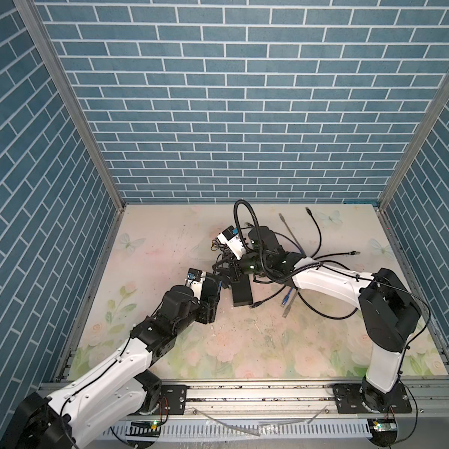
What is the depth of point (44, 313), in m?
0.79
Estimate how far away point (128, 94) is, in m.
0.90
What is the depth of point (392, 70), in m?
0.85
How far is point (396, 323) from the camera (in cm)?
49.8
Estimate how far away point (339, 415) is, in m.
0.73
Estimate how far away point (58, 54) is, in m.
0.81
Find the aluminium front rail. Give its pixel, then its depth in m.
(183, 401), 0.745 m
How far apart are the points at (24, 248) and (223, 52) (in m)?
0.77
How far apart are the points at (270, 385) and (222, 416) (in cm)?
15.4
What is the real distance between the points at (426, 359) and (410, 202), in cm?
56.8
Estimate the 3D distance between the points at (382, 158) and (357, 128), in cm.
19.1
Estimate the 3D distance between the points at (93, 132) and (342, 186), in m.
1.02
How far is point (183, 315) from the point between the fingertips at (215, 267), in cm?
21.2
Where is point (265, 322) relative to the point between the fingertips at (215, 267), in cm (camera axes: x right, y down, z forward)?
15.9, 18.8, 6.1
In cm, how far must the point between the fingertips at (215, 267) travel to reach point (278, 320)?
28.0
